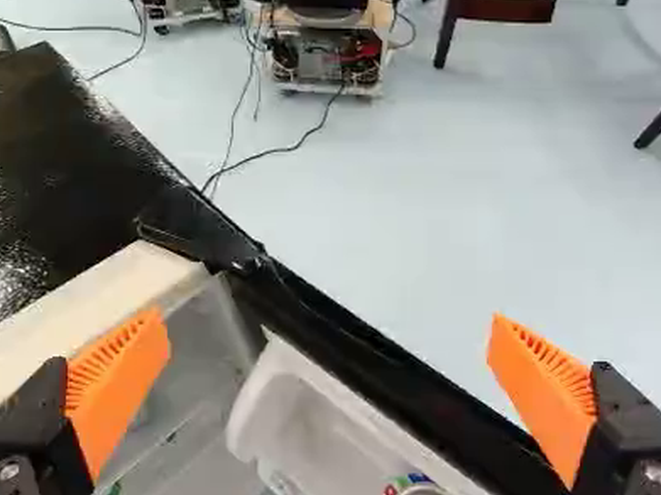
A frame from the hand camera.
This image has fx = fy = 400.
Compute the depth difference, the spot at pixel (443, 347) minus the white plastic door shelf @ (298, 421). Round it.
Taking the white plastic door shelf @ (298, 421) as the reference, the spot at pixel (443, 347) is farther away by 0.7 m.
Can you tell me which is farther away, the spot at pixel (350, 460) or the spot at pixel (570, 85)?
Comparing how far the spot at pixel (350, 460) and the spot at pixel (570, 85) are from the camera, the farther is the spot at pixel (570, 85).
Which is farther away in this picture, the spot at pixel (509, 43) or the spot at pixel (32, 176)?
Checking the spot at pixel (509, 43) against the spot at pixel (32, 176), the farther from the camera turns out to be the spot at pixel (509, 43).
